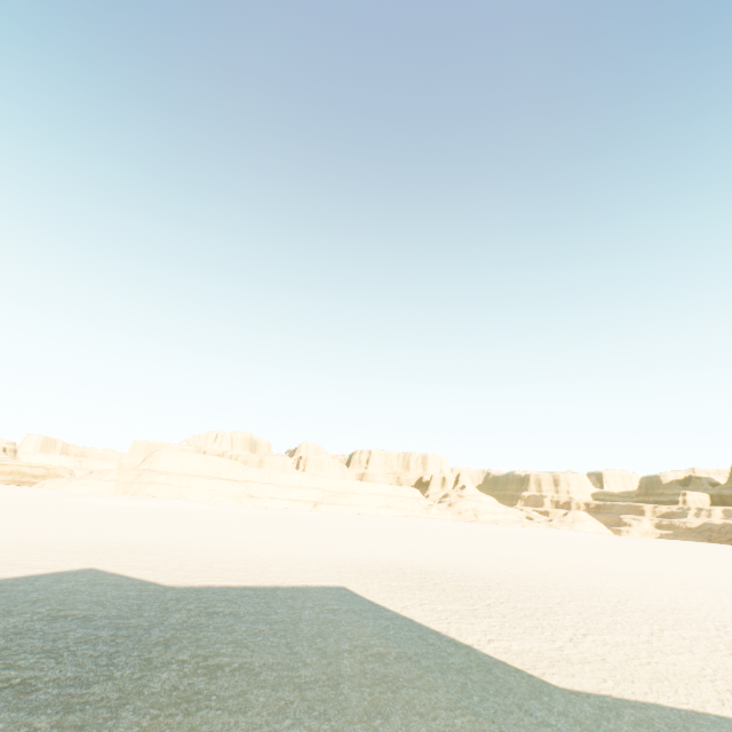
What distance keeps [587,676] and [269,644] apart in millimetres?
7543

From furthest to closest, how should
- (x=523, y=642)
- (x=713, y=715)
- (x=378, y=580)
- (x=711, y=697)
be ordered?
1. (x=378, y=580)
2. (x=523, y=642)
3. (x=711, y=697)
4. (x=713, y=715)

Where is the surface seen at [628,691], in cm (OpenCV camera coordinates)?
(573, 710, 799)

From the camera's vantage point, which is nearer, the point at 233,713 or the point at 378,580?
the point at 233,713

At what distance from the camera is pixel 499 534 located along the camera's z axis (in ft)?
193

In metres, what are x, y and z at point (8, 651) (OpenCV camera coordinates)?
(-7.29, 5.82, 7.46)

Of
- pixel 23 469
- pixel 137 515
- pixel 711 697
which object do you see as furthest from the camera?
pixel 23 469

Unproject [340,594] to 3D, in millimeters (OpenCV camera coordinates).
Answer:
(-990, 8782, 14086)

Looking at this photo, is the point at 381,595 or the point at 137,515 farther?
the point at 137,515

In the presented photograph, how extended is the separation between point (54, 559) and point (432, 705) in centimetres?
1736

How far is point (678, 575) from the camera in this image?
90.2ft

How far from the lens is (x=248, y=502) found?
75.8m

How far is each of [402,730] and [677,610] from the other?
1736 cm

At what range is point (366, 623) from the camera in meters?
10.9

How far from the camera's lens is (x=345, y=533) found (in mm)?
38938

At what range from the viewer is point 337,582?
52.4 feet

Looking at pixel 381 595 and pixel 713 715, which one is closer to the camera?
pixel 713 715

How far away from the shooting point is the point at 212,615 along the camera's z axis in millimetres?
10516

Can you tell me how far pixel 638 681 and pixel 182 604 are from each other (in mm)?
12356

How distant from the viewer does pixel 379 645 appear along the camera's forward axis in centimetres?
937

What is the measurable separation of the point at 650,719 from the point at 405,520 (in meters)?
71.7

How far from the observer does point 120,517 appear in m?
36.0

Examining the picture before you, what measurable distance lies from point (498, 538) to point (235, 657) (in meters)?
51.1
